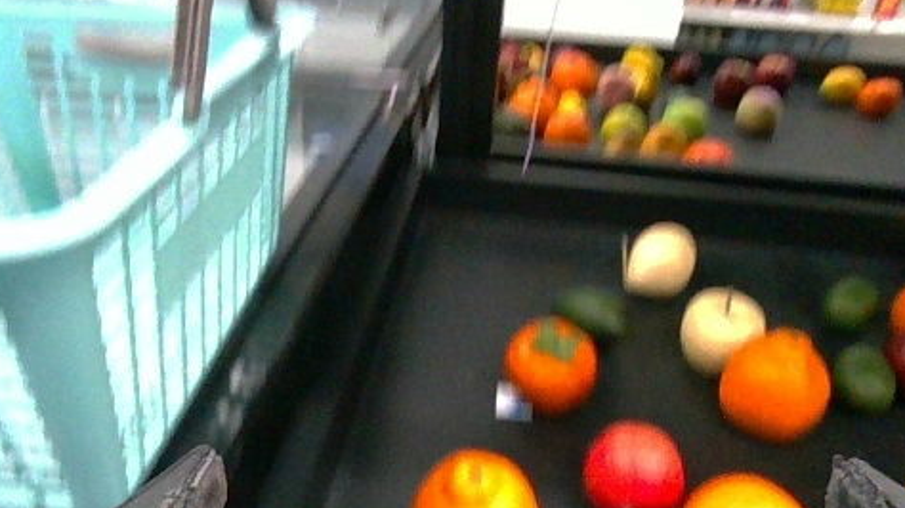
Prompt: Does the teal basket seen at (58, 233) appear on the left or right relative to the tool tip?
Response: left

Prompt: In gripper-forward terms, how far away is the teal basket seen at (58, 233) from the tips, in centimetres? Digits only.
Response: 16.6

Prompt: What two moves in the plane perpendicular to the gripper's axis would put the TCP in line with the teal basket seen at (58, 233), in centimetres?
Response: 14.7 left, then 3.7 down

